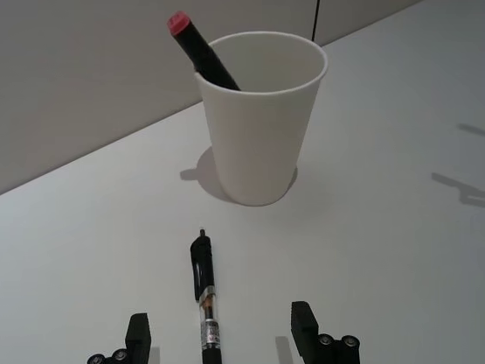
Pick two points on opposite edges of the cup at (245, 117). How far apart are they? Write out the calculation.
Physical size ≈ 12.5 cm
Edges: (223, 189), (273, 33)
Apparent size = √((273 - 223)² + (189 - 33)²) = 164 px
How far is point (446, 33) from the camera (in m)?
0.49
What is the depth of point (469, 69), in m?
0.42
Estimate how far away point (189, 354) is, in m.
0.22
